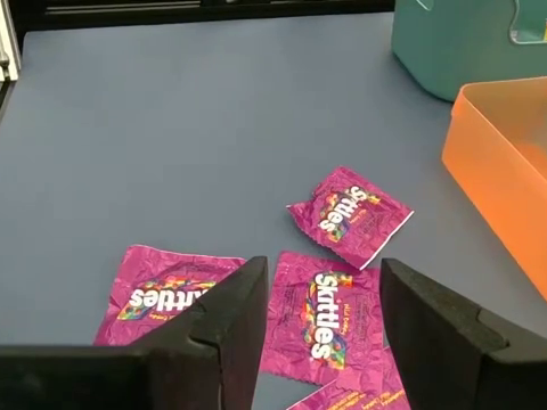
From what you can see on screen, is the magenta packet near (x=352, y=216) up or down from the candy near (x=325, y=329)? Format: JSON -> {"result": "up"}
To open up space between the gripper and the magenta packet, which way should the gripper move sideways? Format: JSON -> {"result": "left"}
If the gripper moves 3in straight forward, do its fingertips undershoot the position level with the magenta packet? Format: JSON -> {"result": true}
